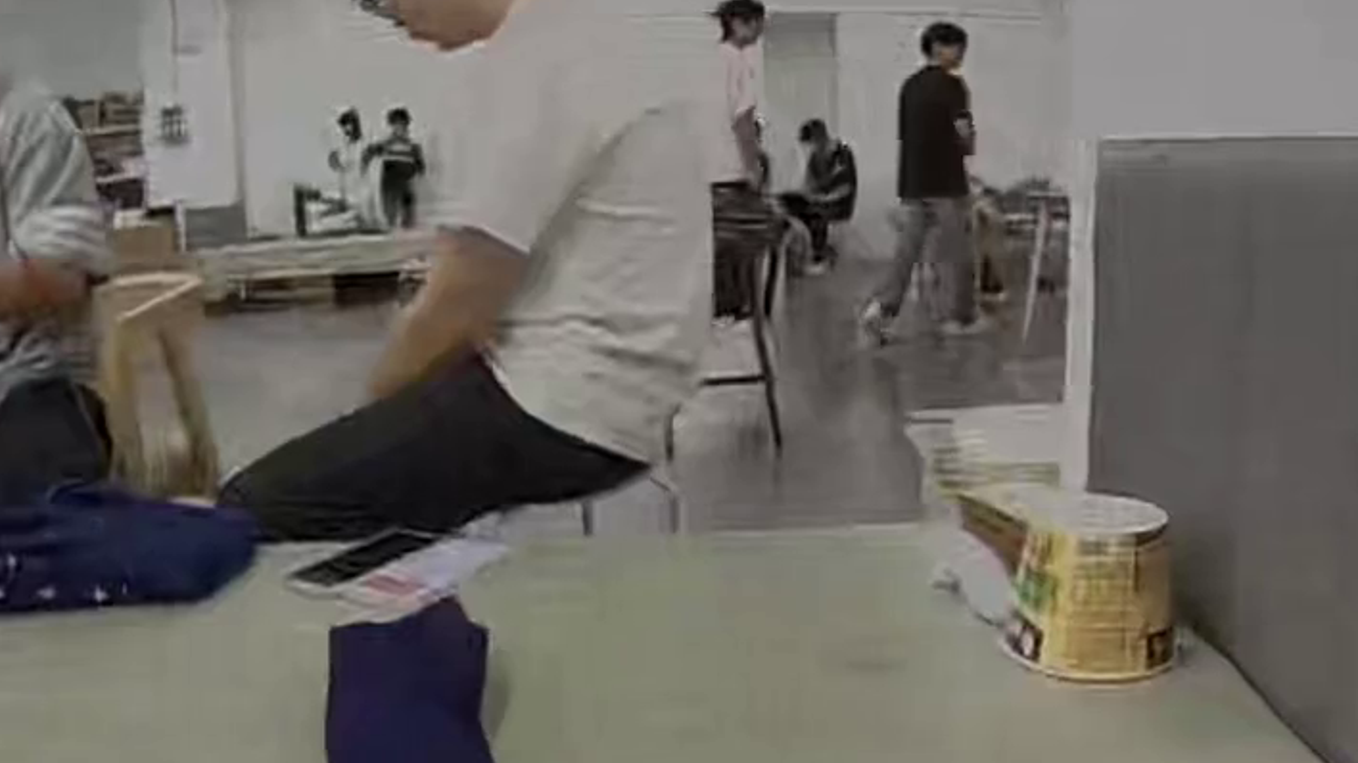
[request] What is the longest measurement of the shirt at (587, 165)? No need to be exact.
[reply] 475mm
[request] Tell me the distance from the camera to the shirt at (587, 165). No need to be exact.
[reply] 1111mm
